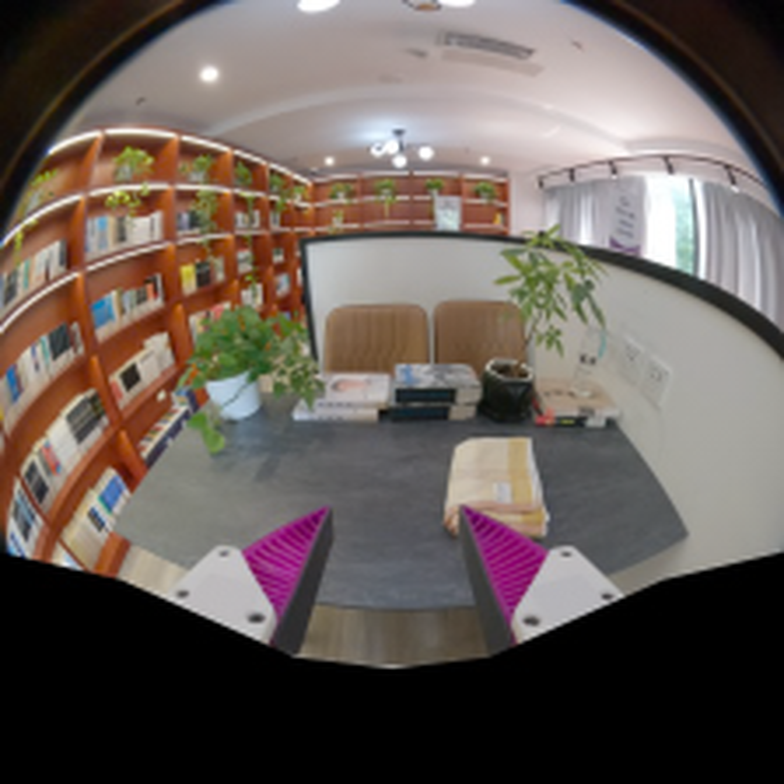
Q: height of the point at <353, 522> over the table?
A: 0.0 cm
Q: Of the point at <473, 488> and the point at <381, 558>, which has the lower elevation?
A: The point at <381, 558>
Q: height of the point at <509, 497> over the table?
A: 4.3 cm
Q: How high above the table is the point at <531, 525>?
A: 2.7 cm
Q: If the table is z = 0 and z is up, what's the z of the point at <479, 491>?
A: 3.7 cm
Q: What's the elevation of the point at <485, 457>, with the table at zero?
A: 5.0 cm
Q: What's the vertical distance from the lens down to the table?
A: 42.1 cm
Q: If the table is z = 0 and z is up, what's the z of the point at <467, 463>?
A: 4.6 cm
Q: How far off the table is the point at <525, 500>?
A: 4.3 cm
